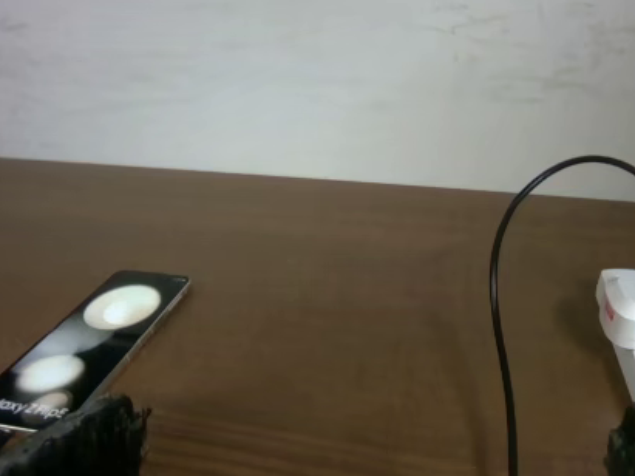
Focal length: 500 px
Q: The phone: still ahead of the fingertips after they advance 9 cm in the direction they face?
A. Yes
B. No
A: A
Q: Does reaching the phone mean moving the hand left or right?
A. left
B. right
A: A
